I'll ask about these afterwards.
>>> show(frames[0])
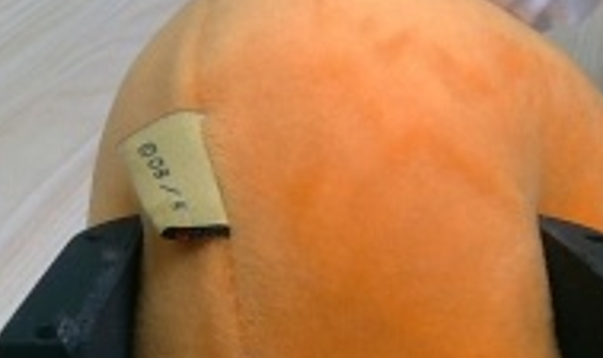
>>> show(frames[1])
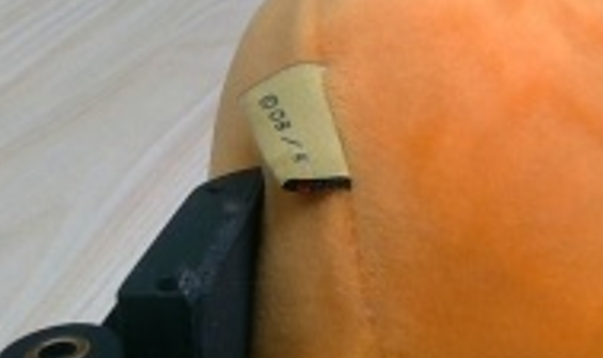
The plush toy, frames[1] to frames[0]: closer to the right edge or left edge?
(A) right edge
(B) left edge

(B)

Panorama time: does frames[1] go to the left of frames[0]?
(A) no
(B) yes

(B)

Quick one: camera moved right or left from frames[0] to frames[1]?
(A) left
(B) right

(A)

